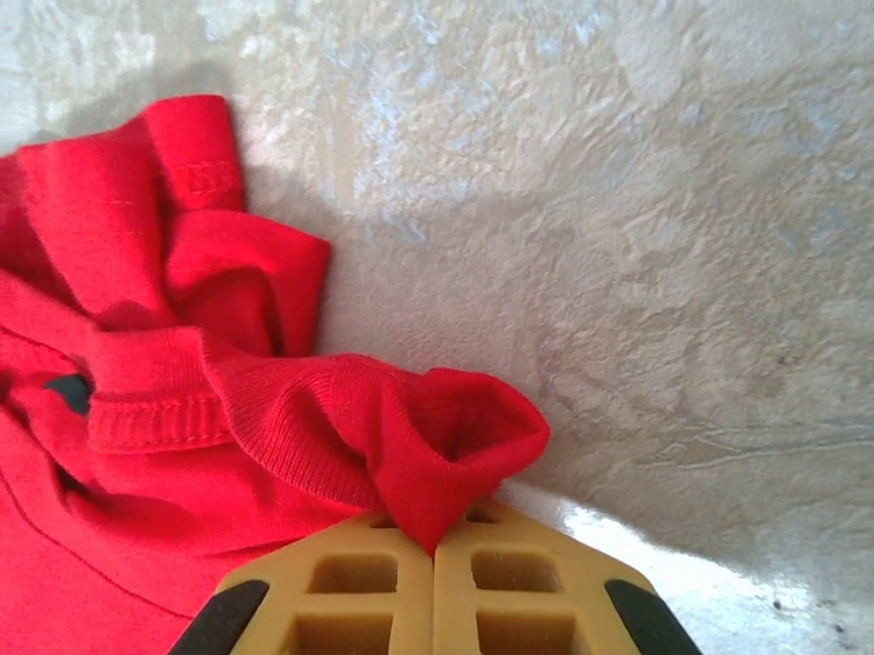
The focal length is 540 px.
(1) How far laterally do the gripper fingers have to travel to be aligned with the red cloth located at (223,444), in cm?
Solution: Maybe 4.3 cm to the left.
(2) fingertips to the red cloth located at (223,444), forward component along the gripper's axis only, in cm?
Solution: Looks like 1.7 cm.
